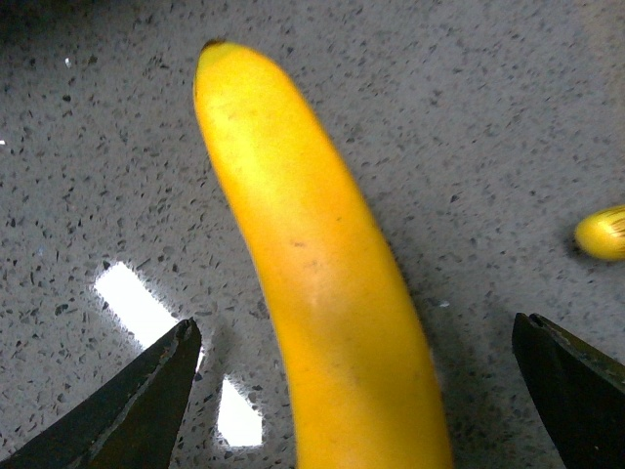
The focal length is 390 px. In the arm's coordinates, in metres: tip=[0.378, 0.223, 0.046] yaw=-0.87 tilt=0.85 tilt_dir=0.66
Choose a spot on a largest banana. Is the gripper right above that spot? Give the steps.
Largest banana: pixel (363, 388)
Going straight down, the gripper lands at: (343, 326)
Gap right in the picture ≈ 0.003 m
Gap up in the picture ≈ -0.014 m
Picture right, in the arm's axes = (cos(yaw), sin(yaw)) = (cos(-0.87), sin(-0.87)) = (0.645, -0.764)
Picture up, in the arm's axes = (-sin(yaw), cos(yaw)) = (0.764, 0.645)
Move = gap right × picture right + gap up × picture up = 0.003 × (0.645, -0.764) + (-0.014) × (0.764, 0.645) = (-0.009, -0.011) m
Target = tip + move = (0.378, 0.223) + (-0.009, -0.011) = (0.369, 0.212) m
Length of the move = √((-0.009)² + (-0.011)²) = 0.014 m
Lined up (within 0.02 m)? 0.014 < 0.02, so yes
